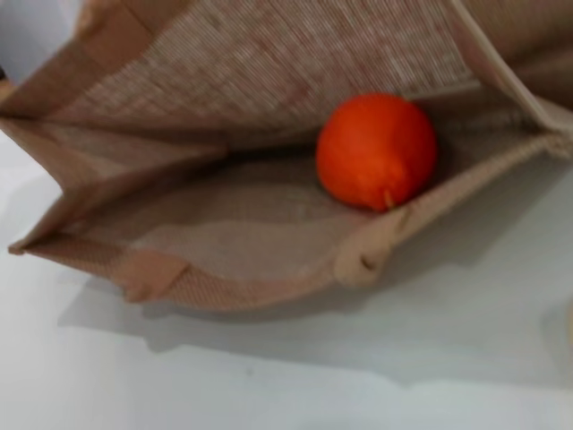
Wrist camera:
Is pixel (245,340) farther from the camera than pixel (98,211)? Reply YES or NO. NO
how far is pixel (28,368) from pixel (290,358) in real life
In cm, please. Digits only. 18.0
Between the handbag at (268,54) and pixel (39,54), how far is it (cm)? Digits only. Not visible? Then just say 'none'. 67.1
